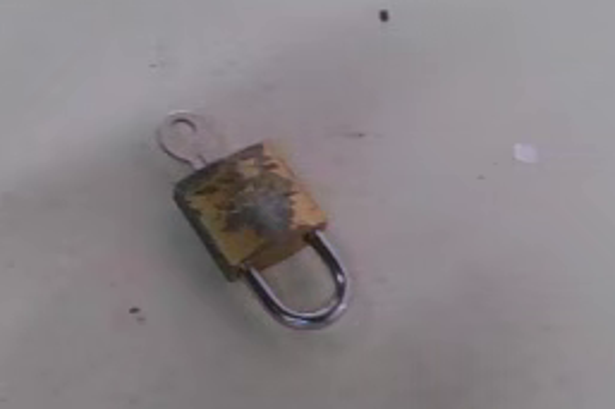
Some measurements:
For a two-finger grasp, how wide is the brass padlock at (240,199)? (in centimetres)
2.2 centimetres
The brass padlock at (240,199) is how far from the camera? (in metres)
0.183 metres
